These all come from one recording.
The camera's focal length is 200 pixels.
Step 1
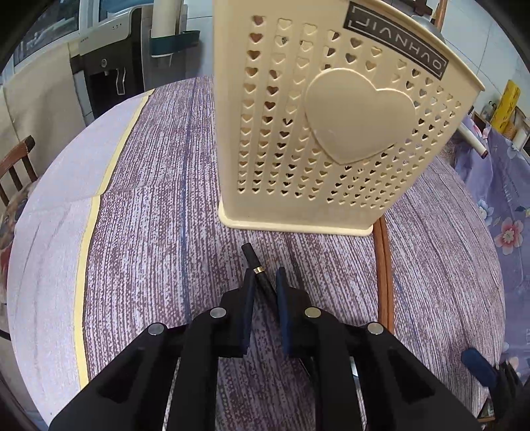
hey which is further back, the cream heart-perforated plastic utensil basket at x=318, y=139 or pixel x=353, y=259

pixel x=353, y=259

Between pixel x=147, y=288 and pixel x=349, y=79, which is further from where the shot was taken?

pixel x=147, y=288

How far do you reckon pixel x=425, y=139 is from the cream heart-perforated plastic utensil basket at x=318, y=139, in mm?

63

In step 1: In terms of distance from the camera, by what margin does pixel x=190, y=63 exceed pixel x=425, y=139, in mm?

501

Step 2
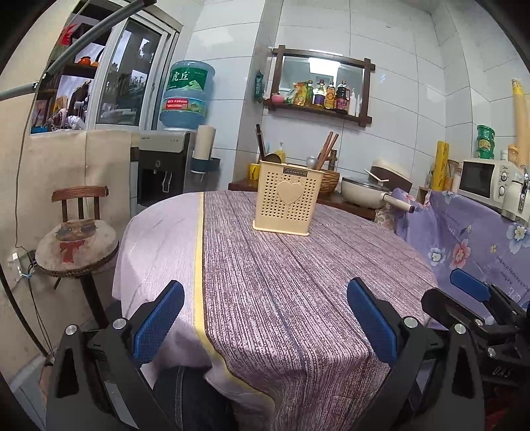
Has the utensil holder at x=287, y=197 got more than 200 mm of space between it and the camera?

Yes.

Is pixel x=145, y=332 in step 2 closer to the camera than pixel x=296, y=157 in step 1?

Yes.

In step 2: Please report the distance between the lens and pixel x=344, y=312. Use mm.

228

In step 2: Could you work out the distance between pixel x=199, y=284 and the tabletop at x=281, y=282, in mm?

116

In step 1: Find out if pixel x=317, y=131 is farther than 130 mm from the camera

No.

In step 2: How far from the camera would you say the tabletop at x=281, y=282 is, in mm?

281

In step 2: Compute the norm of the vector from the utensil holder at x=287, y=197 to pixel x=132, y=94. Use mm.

1103

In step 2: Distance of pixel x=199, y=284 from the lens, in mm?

243

